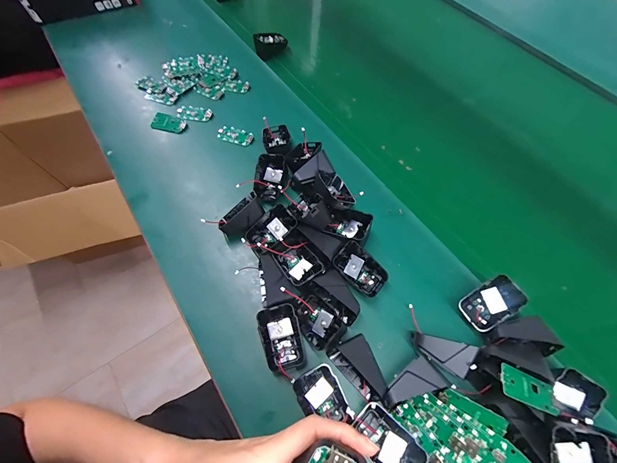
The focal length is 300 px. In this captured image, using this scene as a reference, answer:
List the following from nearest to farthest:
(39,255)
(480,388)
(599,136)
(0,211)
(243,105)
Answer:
1. (480,388)
2. (243,105)
3. (599,136)
4. (0,211)
5. (39,255)

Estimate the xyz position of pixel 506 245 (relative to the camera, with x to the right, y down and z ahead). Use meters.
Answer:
(0.550, 0.040, 0.824)

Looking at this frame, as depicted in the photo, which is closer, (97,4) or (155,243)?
(155,243)

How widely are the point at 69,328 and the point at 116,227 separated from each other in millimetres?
420

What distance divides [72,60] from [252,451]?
840 mm

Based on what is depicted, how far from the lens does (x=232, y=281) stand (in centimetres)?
40.3

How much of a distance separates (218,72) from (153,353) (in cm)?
99.5

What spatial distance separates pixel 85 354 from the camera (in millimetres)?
1085

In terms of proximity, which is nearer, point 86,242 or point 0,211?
point 0,211

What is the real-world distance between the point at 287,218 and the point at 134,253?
41.30 inches

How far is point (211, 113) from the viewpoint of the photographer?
0.55 m

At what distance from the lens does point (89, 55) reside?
0.64m

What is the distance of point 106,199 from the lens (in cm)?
98.3

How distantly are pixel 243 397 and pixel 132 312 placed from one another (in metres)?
1.00

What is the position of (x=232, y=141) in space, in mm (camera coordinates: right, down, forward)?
(-134, -159, 520)

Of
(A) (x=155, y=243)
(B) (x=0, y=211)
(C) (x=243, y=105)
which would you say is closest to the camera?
(A) (x=155, y=243)

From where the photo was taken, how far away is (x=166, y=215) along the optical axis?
1.500ft

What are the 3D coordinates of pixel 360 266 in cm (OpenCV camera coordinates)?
(6.9, 4.5, 39.0)

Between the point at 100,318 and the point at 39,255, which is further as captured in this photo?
the point at 100,318

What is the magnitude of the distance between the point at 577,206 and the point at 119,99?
3.466 feet

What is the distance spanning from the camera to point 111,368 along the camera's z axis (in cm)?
106.5

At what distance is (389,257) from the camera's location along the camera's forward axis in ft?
1.35

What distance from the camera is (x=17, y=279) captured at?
1152 mm
